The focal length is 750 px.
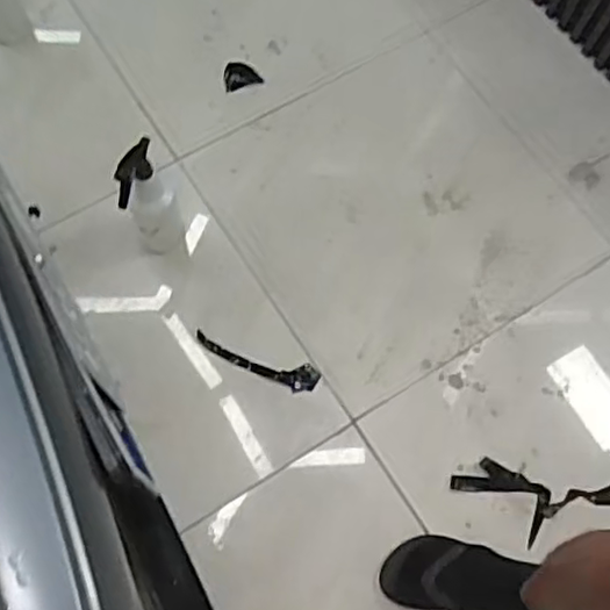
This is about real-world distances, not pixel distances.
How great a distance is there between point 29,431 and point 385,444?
0.945 m

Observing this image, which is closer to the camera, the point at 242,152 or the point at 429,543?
the point at 429,543

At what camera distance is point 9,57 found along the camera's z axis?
152.3 cm

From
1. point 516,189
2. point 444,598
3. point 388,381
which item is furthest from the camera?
point 516,189

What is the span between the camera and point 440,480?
124.4 cm

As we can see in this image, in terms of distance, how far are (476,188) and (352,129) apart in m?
0.290

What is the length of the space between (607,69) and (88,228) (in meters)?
1.063

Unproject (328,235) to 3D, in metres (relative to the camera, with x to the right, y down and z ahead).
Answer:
(0.042, -0.129, 1.381)

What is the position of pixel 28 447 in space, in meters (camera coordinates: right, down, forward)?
(-0.138, 0.071, 0.373)

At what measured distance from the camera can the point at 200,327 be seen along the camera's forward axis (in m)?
1.310

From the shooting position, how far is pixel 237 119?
149.6 cm

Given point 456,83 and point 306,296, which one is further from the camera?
point 456,83

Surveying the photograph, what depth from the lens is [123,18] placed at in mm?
1557

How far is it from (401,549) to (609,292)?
59.7cm

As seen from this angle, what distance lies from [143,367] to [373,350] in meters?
0.398

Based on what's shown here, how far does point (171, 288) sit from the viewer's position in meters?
1.325

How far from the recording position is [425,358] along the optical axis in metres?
1.326

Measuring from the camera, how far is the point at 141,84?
1514 millimetres

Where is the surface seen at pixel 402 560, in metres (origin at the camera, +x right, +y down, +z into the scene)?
(0.151, 0.397, 1.193)

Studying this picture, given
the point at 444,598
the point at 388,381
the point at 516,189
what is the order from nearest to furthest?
the point at 444,598
the point at 388,381
the point at 516,189

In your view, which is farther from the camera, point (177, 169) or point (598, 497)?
point (177, 169)

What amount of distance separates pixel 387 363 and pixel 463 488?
23.9 cm

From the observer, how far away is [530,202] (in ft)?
4.763
